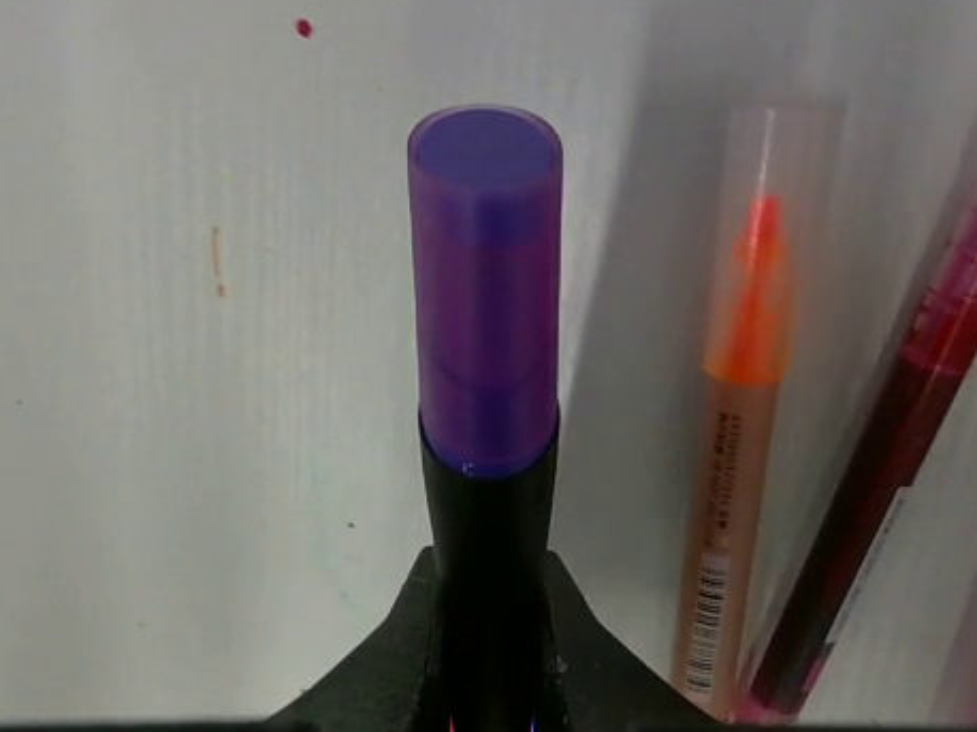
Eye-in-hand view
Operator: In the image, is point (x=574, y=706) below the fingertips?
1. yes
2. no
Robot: 1. yes
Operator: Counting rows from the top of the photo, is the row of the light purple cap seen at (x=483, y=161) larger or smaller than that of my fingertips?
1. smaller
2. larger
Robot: 1. smaller
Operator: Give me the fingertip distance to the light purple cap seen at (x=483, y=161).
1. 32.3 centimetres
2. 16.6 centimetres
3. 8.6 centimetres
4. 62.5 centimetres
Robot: 3. 8.6 centimetres
